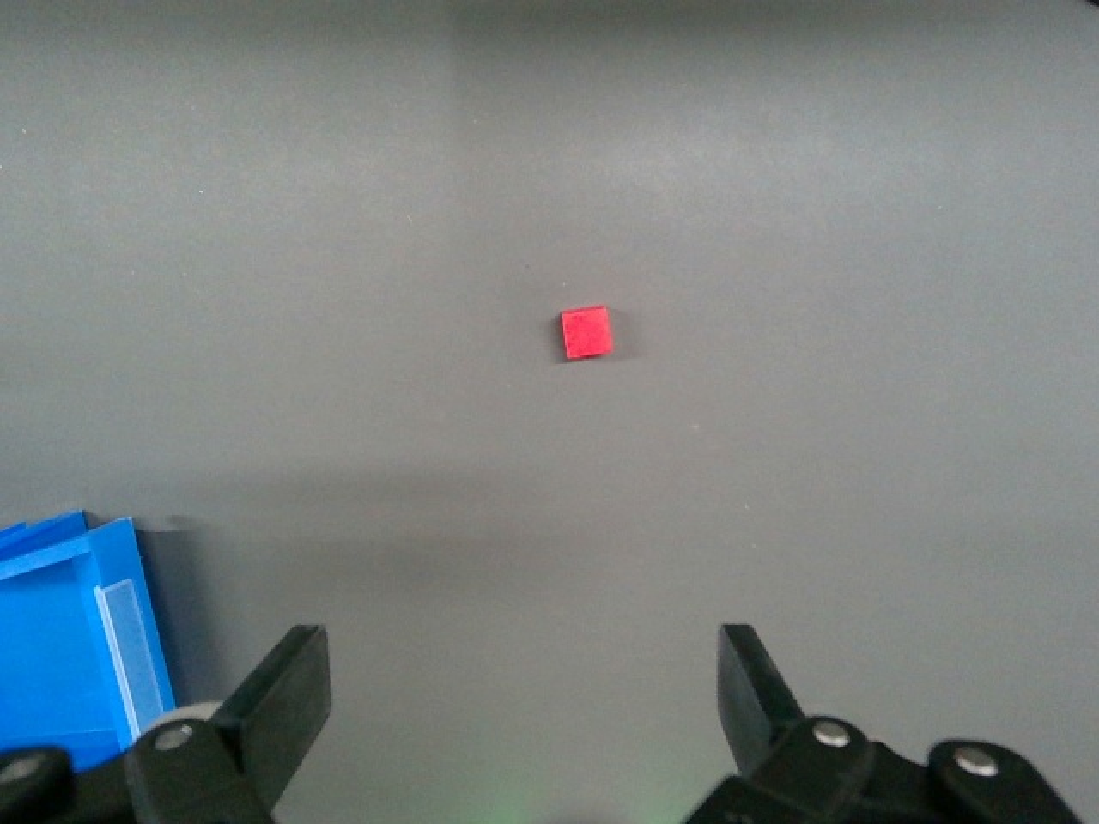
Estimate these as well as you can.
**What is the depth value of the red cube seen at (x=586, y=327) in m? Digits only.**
0.539

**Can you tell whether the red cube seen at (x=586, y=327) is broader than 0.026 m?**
yes

